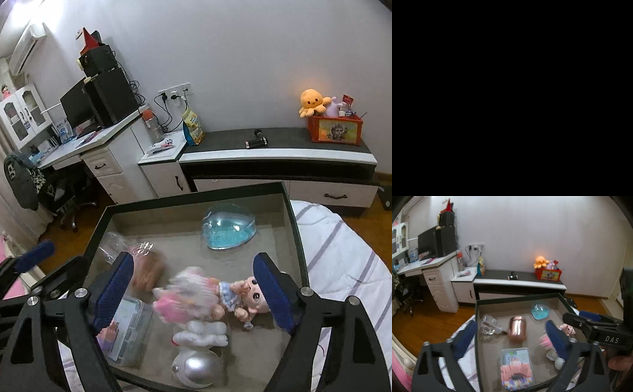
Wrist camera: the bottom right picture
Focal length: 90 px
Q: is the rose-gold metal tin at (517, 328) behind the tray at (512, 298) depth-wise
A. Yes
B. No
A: B
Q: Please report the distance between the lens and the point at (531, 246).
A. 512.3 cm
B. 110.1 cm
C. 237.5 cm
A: B
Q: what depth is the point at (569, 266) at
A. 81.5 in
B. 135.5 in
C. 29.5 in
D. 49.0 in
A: D
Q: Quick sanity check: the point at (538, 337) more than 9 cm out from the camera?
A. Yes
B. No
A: A
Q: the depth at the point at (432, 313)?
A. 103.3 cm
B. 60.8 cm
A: A
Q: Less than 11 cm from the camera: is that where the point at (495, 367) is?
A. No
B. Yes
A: A
